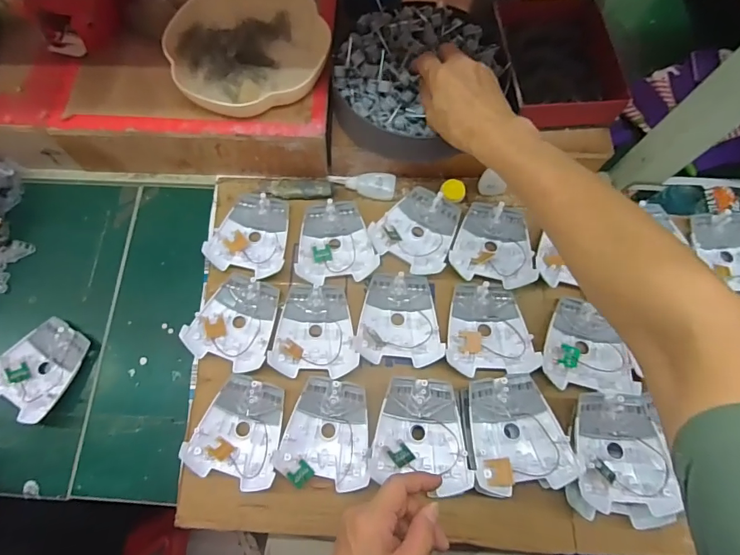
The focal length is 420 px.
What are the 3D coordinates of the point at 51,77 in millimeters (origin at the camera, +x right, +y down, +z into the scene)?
(-414, -261, 506)

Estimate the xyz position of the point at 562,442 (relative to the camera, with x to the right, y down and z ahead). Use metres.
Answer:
(0.191, 0.166, 0.443)

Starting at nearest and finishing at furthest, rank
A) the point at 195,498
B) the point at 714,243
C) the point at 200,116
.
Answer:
the point at 195,498 < the point at 200,116 < the point at 714,243

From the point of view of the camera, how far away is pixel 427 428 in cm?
45.2

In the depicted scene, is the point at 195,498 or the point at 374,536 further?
the point at 195,498

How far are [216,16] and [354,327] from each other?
443 millimetres

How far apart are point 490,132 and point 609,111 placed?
8.21 inches

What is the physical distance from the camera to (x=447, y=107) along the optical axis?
43.9 cm

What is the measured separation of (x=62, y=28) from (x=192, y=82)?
193 mm

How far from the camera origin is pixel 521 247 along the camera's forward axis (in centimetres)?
54.0

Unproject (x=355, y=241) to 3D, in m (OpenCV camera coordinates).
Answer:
(-0.020, -0.047, 0.539)

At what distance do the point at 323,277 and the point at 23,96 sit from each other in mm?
449

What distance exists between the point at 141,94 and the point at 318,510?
1.774 feet

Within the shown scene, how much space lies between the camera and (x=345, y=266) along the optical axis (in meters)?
0.521

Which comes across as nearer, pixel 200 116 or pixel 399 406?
pixel 399 406

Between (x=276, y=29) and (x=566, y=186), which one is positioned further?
(x=276, y=29)

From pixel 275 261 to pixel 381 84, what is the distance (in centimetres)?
24.6

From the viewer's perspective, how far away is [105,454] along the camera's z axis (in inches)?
17.63

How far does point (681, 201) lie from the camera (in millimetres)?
595

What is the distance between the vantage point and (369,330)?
49.5 cm

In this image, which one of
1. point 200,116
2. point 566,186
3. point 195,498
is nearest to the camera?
point 566,186

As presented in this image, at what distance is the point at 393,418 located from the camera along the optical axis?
0.446 meters

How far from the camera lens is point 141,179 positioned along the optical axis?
56.7 cm
